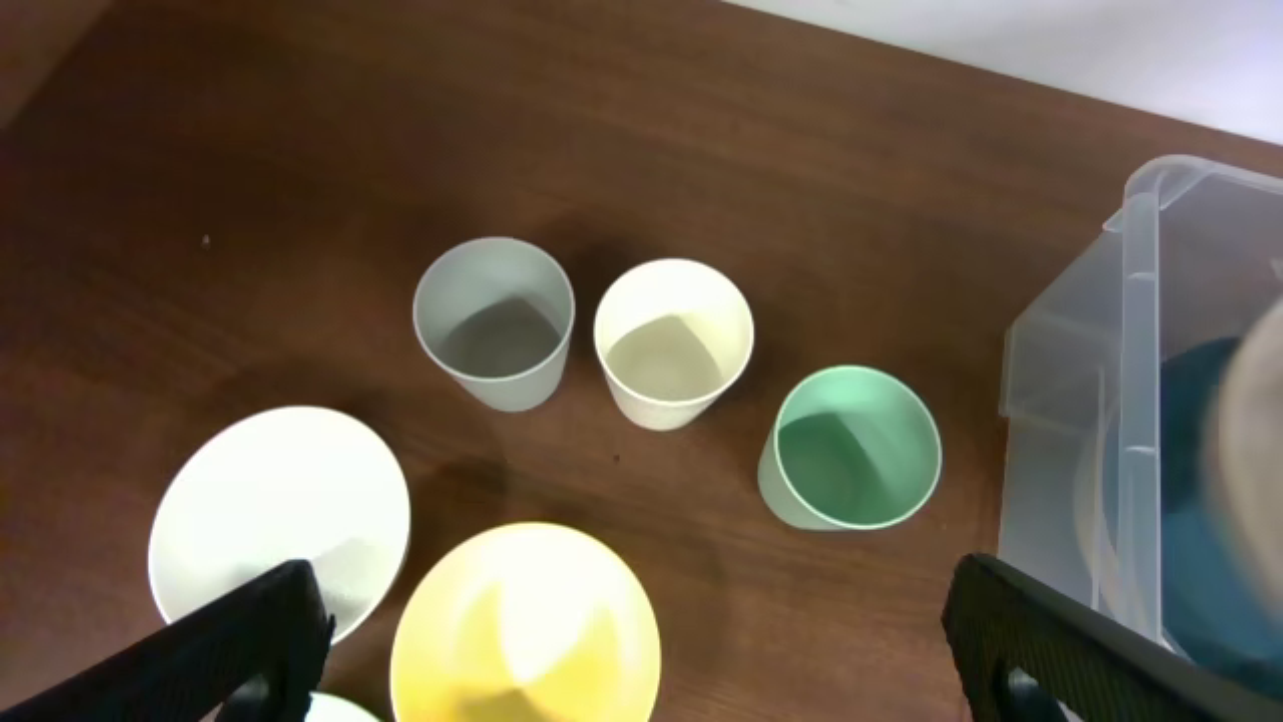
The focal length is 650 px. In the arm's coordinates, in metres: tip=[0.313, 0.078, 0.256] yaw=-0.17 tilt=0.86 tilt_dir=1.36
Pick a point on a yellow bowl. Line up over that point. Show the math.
Yellow bowl: at (526, 632)
Spot straight below the gripper: (617, 624)
Gap right in the image ~ -0.046 m
Gap up in the image ~ -0.004 m
Image right, in the arm's axes = (cos(yaw), sin(yaw)) = (cos(-0.17), sin(-0.17)) = (0.986, -0.169)
Image up, in the arm's axes = (-sin(yaw), cos(yaw)) = (0.169, 0.986)
Move = gap right * image right + gap up * image up = -0.046 * (0.986, -0.169) + (-0.004) * (0.169, 0.986) = (-0.046, 0.004) m
Goal = tip + move = (0.313, 0.078) + (-0.046, 0.004) = (0.267, 0.082) m
Distance to move = sqrt((-0.046)**2 + 0.004**2) = 0.046 m
Lined up to begin with (within 0.02 m)? 0.046 >= 0.02, so no
